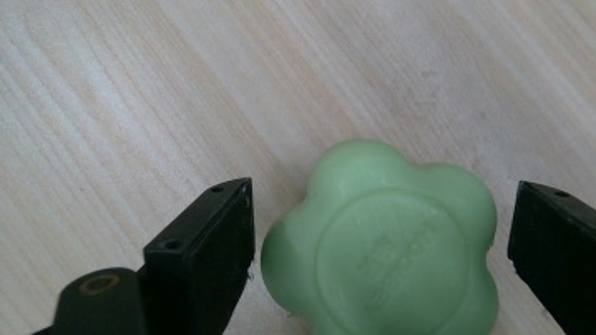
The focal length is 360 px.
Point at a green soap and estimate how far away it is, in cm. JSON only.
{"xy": [374, 269], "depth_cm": 8.9}
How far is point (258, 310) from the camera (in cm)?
12.3
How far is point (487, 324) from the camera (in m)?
0.093
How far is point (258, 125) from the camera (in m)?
0.123
